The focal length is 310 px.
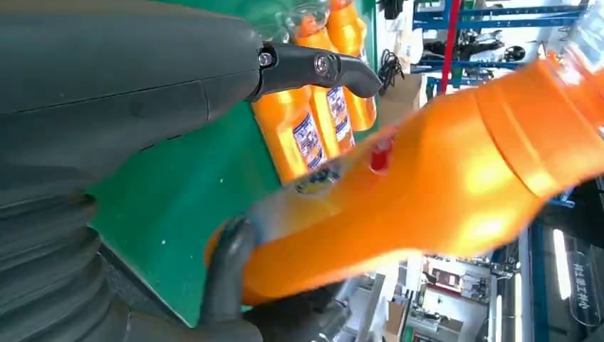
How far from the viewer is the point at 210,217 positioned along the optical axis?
1.173 feet

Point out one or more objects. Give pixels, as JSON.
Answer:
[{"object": "bottle", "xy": [428, 185]}]

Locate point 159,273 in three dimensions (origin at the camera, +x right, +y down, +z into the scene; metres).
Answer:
(-0.148, 0.101, 0.304)

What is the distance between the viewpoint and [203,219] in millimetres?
348

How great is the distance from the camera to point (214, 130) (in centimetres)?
34.5

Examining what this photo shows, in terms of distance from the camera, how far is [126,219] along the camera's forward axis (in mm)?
264

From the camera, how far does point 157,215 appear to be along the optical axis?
0.957 feet

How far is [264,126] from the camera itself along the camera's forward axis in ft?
1.294

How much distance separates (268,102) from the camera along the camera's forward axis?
0.373 metres

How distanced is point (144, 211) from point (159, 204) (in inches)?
0.65

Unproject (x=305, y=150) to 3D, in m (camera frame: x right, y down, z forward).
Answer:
(-0.002, -0.031, 0.440)

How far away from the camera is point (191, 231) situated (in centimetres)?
33.4

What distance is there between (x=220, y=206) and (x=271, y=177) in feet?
0.364
